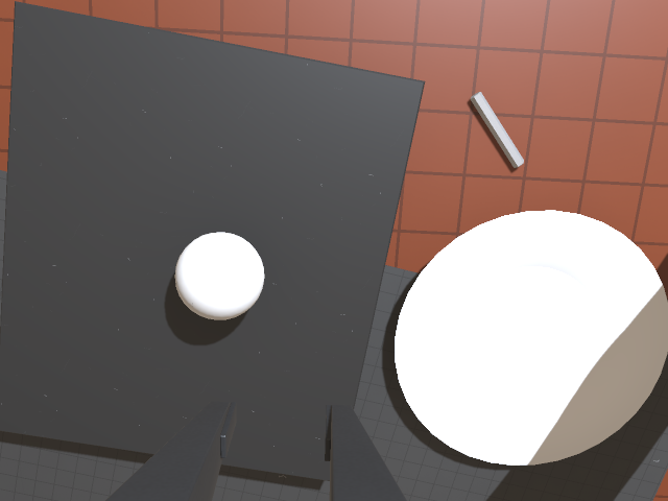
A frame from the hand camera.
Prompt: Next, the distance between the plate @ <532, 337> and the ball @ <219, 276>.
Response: 17.8cm.

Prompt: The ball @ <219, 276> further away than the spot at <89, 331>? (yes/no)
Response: No.

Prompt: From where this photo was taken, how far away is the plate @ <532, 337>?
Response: 33.0cm.

